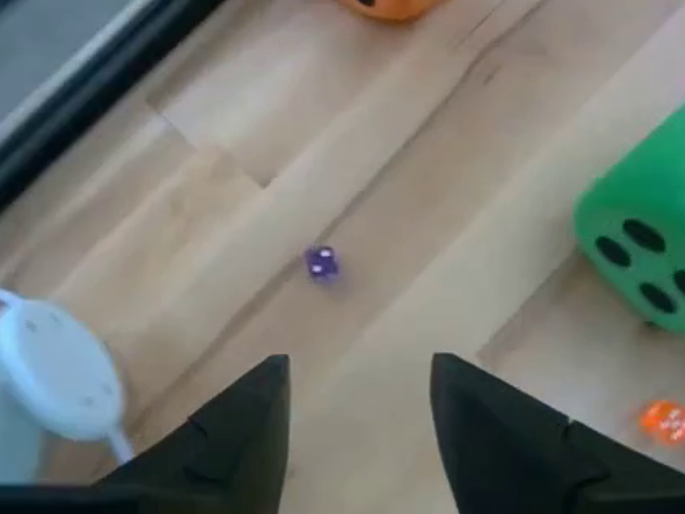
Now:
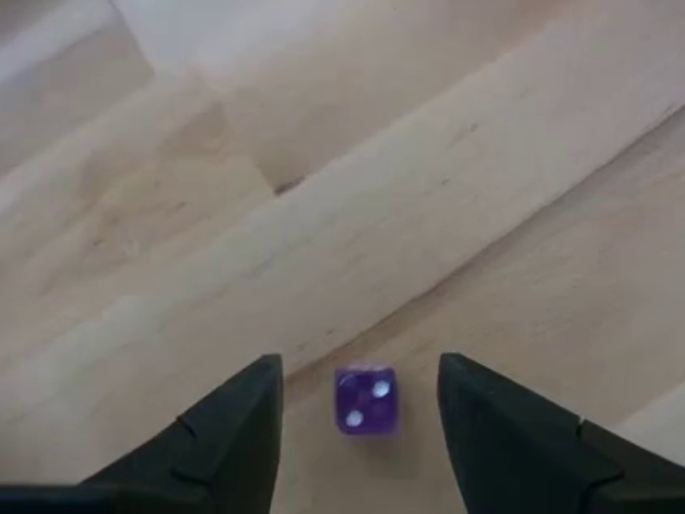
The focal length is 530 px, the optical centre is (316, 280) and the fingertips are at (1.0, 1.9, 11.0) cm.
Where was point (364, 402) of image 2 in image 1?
[320, 260]
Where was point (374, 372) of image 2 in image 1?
[322, 248]
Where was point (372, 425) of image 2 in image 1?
[326, 270]
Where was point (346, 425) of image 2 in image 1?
[313, 271]
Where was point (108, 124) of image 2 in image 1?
[178, 175]
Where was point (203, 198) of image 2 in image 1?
[229, 198]
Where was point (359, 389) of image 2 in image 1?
[317, 254]
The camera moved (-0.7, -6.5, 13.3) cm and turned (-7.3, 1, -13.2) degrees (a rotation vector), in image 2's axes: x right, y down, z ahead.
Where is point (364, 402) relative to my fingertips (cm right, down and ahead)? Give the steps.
Match in image 1: (320, 260)
Lens distortion: small
With the camera's turn undone = (320, 260) rotated by (7.3, -1, 13.2) degrees = (323, 193)
Parallax in y = 193 - 402 = -209 px
Pixels from centre = 193 - 280 = -87 px
Depth = (focal length * move down - pixels from centre * move ahead) / parallax = (530 * (-6.5) - (-87) * 13.3) / (-209) = (-3445 - (-1157.1)) / (-209) = -2287.9 / (-209) = 10.9 cm
Right of the camera = (x - centre x) * depth / focal length = (364 - 316) * 10.9 / 530 = 1.0 cm
Down from the camera = (y - centre y) * depth / focal length = (402 - 280) * 10.9 / 530 = 2.5 cm
Offset = (right, down, depth) - fingertips = (1.0, 2.5, 10.9) - (1.0, 1.9, 11.0) = (0.0, 0.6, -0.1) cm
Between the fingers? yes
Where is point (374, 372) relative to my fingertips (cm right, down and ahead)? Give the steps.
Match in image 1: (322, 248)
Lens distortion: small
With the camera's turn undone = (322, 248) rotated by (7.3, -1, 13.2) degrees = (328, 181)
Parallax in y = 181 - 372 = -191 px
Pixels from centre = 181 - 280 = -99 px
Depth = (focal length * move down - pixels from centre * move ahead) / parallax = (530 * (-6.5) - (-99) * 13.3) / (-191) = (-3445 - (-1316.7)) / (-191) = -2128.3 / (-191) = 11.1 cm
Right of the camera = (x - centre x) * depth / focal length = (374 - 316) * 11.1 / 530 = 1.2 cm
Down from the camera = (y - centre y) * depth / focal length = (372 - 280) * 11.1 / 530 = 1.9 cm
Offset = (right, down, depth) - fingertips = (1.2, 1.9, 11.1) - (1.0, 1.9, 11.0) = (0.2, 0.0, 0.1) cm
Between the fingers? yes
